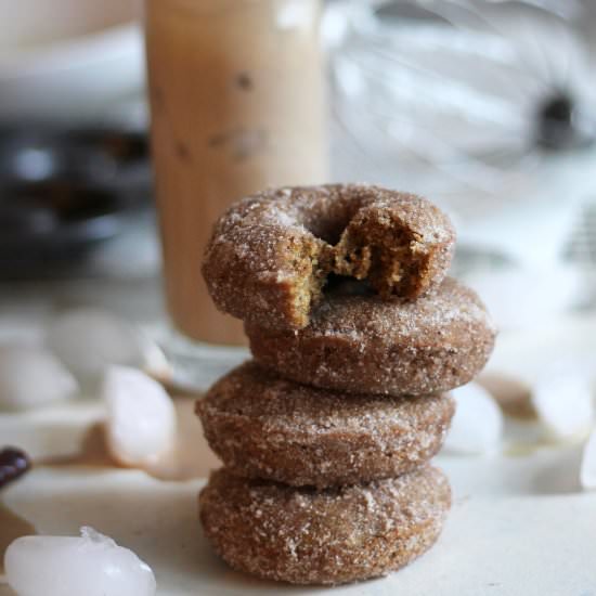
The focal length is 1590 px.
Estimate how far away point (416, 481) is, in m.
0.473
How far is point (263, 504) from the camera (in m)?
0.460
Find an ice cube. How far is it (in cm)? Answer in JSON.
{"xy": [138, 417], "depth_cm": 55.4}
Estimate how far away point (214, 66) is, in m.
0.577
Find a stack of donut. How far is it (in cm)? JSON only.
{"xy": [334, 383], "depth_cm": 45.6}
